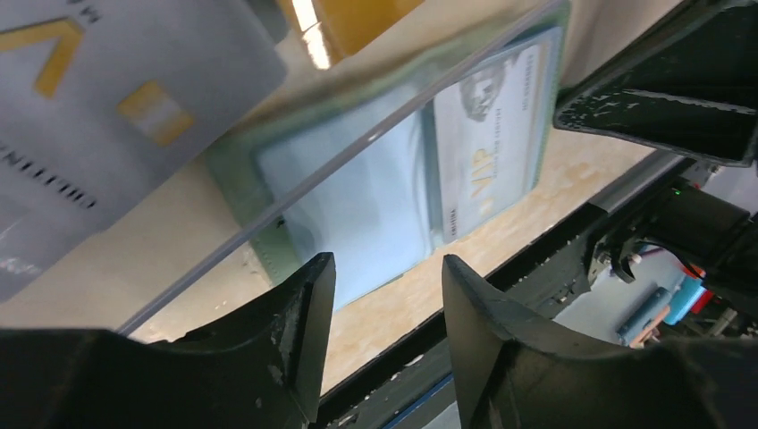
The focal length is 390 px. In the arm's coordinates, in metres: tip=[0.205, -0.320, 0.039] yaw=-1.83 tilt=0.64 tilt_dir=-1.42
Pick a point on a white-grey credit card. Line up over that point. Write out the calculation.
White-grey credit card: pixel (493, 109)
Spot straight below the gripper: (349, 228)
Offset right in the image ≈ 0.077 m
Offset up in the image ≈ 0.039 m
Image right, in the arm's axes = (cos(yaw), sin(yaw)) = (cos(-1.83), sin(-1.83)) = (-0.256, -0.967)
Image up, in the arm's axes = (-sin(yaw), cos(yaw)) = (0.967, -0.256)
Move = offset right × image right + offset up × image up = 0.077 × (-0.256, -0.967) + 0.039 × (0.967, -0.256) = (0.018, -0.084) m
New position = tip + move = (0.205, -0.320) + (0.018, -0.084) = (0.223, -0.404) m
Length of the move = √(0.018² + (-0.084)²) = 0.086 m
Lined up before moving (within 0.02 m)? 0.086 ≥ 0.02, so no
